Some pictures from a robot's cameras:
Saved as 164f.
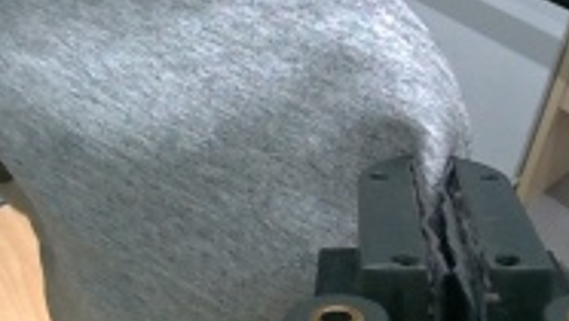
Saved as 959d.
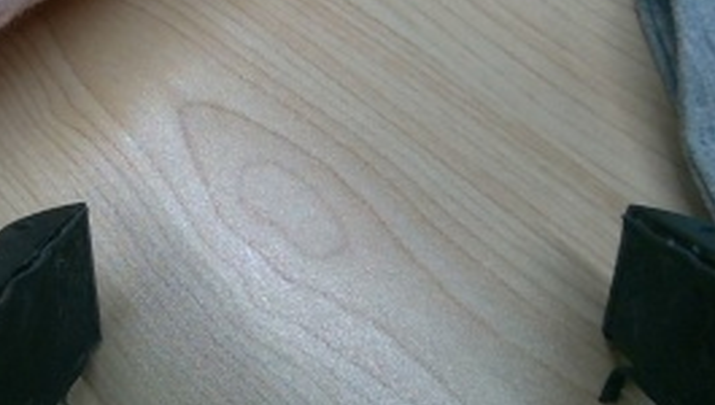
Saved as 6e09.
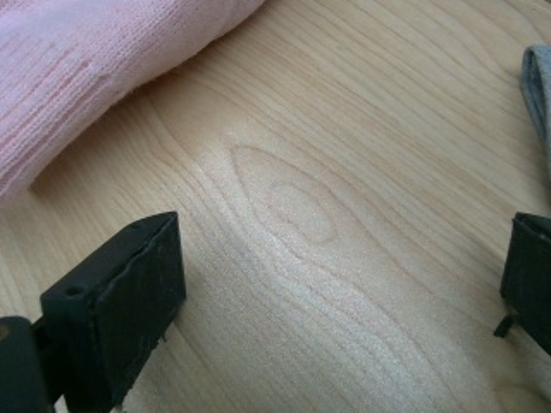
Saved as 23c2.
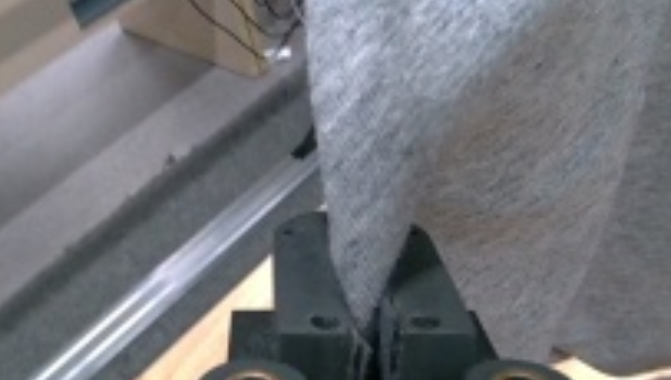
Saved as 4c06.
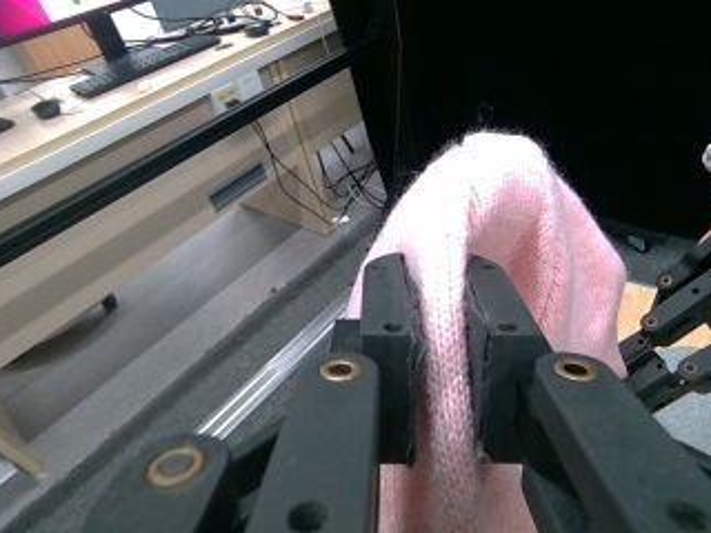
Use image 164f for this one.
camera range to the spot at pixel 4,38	16.4 cm.
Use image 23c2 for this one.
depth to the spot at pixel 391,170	8.8 cm.
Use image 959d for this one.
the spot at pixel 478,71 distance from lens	12.7 cm.
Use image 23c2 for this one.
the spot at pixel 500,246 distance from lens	13.4 cm.
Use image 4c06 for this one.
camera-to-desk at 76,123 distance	115.9 cm.
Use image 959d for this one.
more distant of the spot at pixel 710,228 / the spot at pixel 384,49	The spot at pixel 384,49.
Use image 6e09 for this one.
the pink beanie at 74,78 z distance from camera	11.4 cm.
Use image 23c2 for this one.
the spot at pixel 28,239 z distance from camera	144.4 cm.
